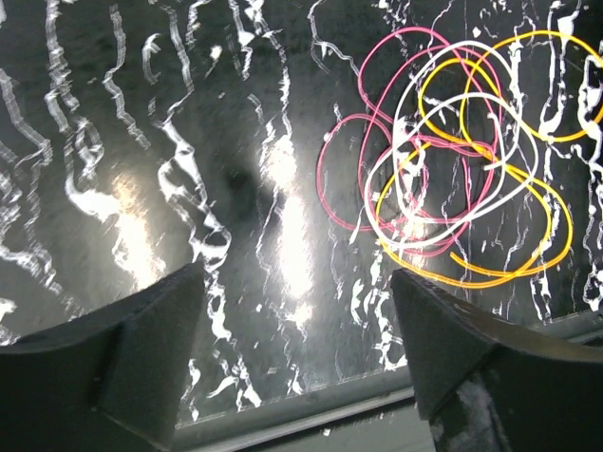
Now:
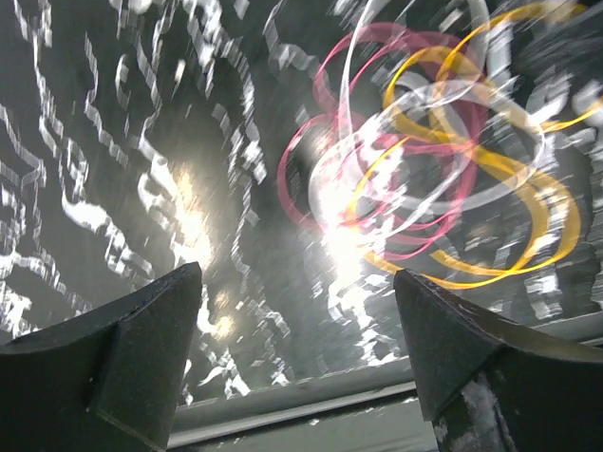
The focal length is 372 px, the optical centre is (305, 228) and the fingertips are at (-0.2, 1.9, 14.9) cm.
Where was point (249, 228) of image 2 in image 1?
[275, 225]
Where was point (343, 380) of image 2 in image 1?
[355, 386]
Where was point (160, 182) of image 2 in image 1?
[185, 171]
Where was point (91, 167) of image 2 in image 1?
[107, 152]
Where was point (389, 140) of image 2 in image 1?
[414, 143]
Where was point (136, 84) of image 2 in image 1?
[166, 66]
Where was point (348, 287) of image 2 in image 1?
[370, 287]
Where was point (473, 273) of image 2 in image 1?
[484, 274]
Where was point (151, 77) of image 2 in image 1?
[184, 58]
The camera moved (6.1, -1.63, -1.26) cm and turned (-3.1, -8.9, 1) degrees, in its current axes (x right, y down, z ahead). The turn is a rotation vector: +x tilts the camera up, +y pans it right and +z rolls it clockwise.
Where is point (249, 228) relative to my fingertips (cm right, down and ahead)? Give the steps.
Match in image 1: (275, 225)
Lens distortion: small
With the camera's turn undone = (275, 225) rotated by (3.1, 8.9, -1) degrees = (333, 205)
Disparity in x = 333 - 249 = 84 px
Pixels from centre = 333 - 305 = 28 px
Depth = (focal length * move right - pixels from centre * move ahead) / disparity = (372 * 6.1 - 28 * (-1.26)) / 84 = (2269.2 - (-35.28)) / 84 = 2304.48 / 84 = 27.4 cm
Right of the camera = (x - centre x) * depth / focal length = (249 - 305) * 27.4 / 372 = -4.1 cm
Down from the camera = (y - centre y) * depth / focal length = (228 - 228) * 27.4 / 372 = 0.0 cm
Offset = (right, down, depth) - fingertips = (-4.1, 0.0, 27.4) - (-0.2, 1.9, 14.9) = (-3.9, -1.9, 12.5) cm
If I closed now, would that point be between the fingertips? no
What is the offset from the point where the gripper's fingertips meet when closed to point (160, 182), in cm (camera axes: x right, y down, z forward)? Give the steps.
Match in image 1: (185, 171)
Lens distortion: small
With the camera's turn undone = (185, 171) rotated by (3.1, 8.9, -1) degrees = (244, 154)
Disparity in x = 244 - 160 = 84 px
Pixels from centre = 244 - 305 = -61 px
Depth = (focal length * move right - pixels from centre * move ahead) / disparity = (372 * 6.1 - (-61) * (-1.26)) / 84 = (2269.2 - 76.86) / 84 = 2192.34 / 84 = 26.1 cm
Right of the camera = (x - centre x) * depth / focal length = (160 - 305) * 26.1 / 372 = -10.2 cm
Down from the camera = (y - centre y) * depth / focal length = (182 - 228) * 26.1 / 372 = -3.2 cm
Offset = (right, down, depth) - fingertips = (-10.2, -3.2, 26.1) - (-0.2, 1.9, 14.9) = (-10.0, -5.1, 11.2) cm
If I closed now, would that point be between the fingertips? no
